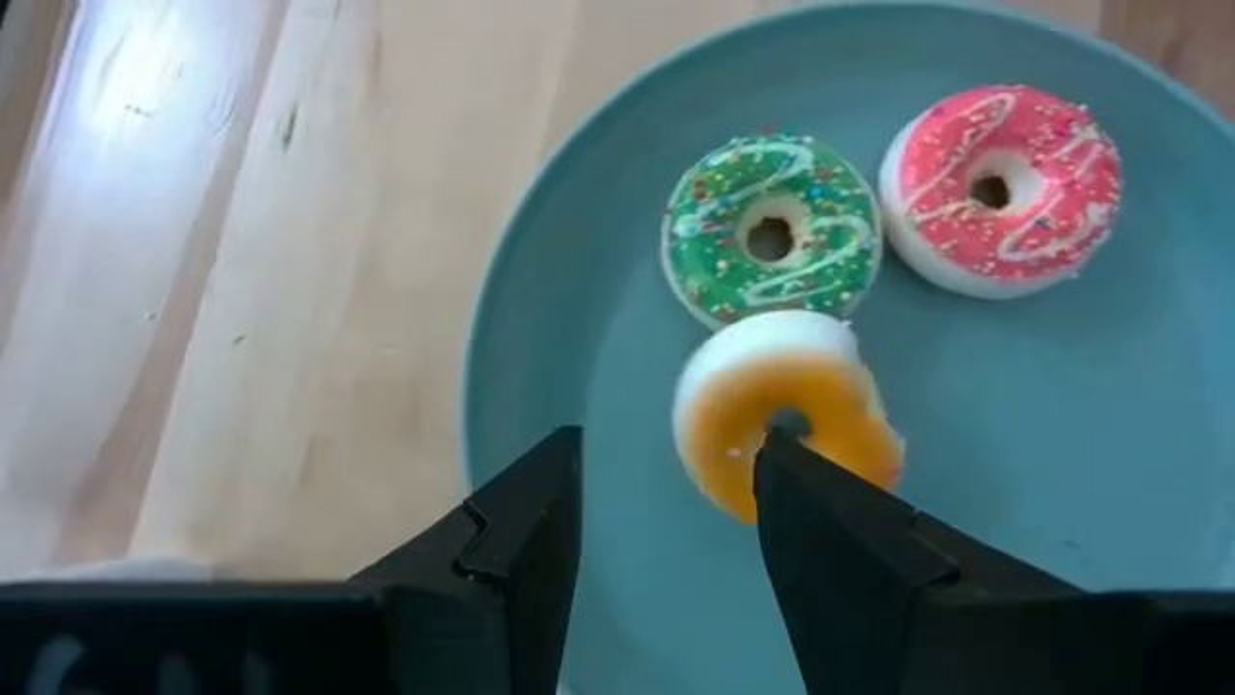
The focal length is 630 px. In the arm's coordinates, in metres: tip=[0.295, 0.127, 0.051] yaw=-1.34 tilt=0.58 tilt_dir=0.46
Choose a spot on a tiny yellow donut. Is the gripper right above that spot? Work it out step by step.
Tiny yellow donut: pixel (778, 365)
Spot straight below the gripper: (685, 465)
Offset right in the image ≈ 0.019 m
Offset up in the image ≈ 0.018 m
Image right, in the arm's axes = (cos(yaw), sin(yaw)) = (cos(-1.34), sin(-1.34)) = (0.229, -0.973)
Image up, in the arm's axes = (-sin(yaw), cos(yaw)) = (0.973, 0.229)
Move = offset right × image right + offset up × image up = 0.019 × (0.229, -0.973) + 0.018 × (0.973, 0.229) = (0.022, -0.014) m
New position = tip + move = (0.295, 0.127) + (0.022, -0.014) = (0.317, 0.113) m
Distance to move = √(0.022² + (-0.014)²) = 0.026 m
Lined up (within 0.02 m)? 0.026 ≥ 0.02, so no
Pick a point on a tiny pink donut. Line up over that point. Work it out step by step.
Tiny pink donut: pixel (1000, 172)
Spot straight below the gripper: (685, 465)
Offset right in the image ≈ 0.070 m
Offset up in the image ≈ 0.062 m
Image right, in the arm's axes = (cos(yaw), sin(yaw)) = (cos(-1.34), sin(-1.34)) = (0.229, -0.973)
Image up, in the arm's axes = (-sin(yaw), cos(yaw)) = (0.973, 0.229)
Move = offset right × image right + offset up × image up = 0.070 × (0.229, -0.973) + 0.062 × (0.973, 0.229) = (0.076, -0.054) m
New position = tip + move = (0.295, 0.127) + (0.076, -0.054) = (0.371, 0.073) m
Distance to move = √(0.076² + (-0.054)²) = 0.093 m
Already lined up (within 0.02 m)? 0.093 ≥ 0.02, so no
